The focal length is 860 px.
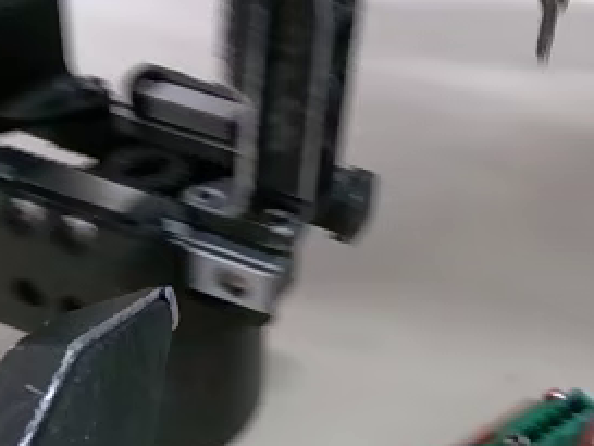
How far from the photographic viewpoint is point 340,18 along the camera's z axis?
0.140 meters

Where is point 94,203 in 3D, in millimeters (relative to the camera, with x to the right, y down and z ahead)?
(-34, -3, 152)

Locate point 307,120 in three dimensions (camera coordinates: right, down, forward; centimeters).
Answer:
(0.2, -1.7, 14.4)

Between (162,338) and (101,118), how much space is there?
0.092m

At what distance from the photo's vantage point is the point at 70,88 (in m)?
0.178

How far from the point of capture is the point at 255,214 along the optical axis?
0.502ft

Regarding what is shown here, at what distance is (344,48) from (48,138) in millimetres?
66

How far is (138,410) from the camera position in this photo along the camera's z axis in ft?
0.296

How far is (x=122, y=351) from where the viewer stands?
0.086 m

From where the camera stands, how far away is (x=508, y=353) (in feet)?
0.708

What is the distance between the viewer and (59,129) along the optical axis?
17.6 centimetres

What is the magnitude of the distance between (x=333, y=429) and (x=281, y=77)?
89 mm

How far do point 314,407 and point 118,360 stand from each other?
12.0cm

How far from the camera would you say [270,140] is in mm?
147

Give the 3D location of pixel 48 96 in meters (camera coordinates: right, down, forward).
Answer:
(-0.048, -0.024, 0.175)

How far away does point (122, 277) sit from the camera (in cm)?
15.1
